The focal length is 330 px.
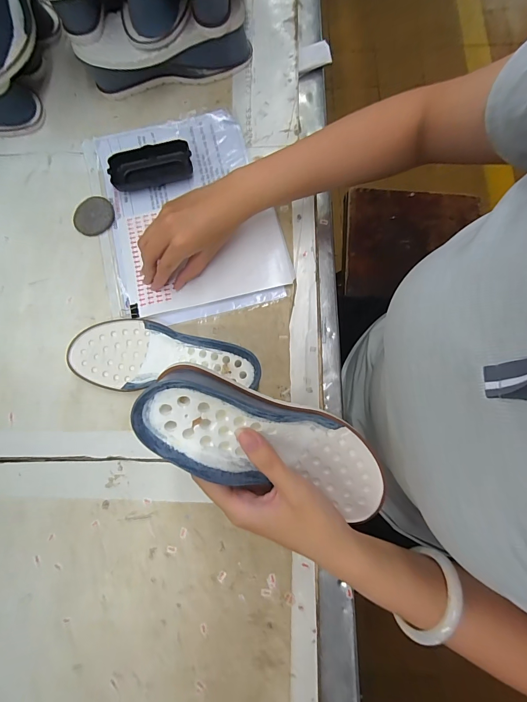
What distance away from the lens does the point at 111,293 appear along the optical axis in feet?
1.42

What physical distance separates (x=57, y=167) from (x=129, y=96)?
0.516ft

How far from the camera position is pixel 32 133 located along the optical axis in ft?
1.61

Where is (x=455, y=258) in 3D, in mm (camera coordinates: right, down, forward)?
(132, -64, 227)

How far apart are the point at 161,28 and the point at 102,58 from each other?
0.287ft

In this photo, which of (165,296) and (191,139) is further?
(191,139)

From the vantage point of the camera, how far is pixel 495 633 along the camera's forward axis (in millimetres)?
263

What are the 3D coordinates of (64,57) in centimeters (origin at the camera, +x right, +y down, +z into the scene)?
(-31.7, -46.8, 52.7)

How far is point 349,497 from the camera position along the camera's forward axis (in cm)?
31.4

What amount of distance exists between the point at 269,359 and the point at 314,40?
1.722 ft

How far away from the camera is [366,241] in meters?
0.72

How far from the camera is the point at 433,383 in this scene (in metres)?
0.22

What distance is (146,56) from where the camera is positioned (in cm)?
43.9

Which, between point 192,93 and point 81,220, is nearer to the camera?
point 81,220

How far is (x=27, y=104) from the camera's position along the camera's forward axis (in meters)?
0.48

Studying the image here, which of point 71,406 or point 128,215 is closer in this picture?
point 71,406

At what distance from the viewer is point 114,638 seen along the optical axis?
34.6 centimetres

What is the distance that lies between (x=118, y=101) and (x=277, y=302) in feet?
1.32

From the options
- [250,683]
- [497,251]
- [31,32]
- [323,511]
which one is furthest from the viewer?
[31,32]

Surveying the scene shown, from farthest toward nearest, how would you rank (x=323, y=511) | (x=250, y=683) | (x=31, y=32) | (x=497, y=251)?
1. (x=31, y=32)
2. (x=250, y=683)
3. (x=323, y=511)
4. (x=497, y=251)

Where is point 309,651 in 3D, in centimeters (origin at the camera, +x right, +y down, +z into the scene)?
(4.8, 31.8, 34.2)

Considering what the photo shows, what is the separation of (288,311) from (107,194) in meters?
0.31

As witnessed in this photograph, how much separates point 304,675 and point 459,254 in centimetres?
43.0
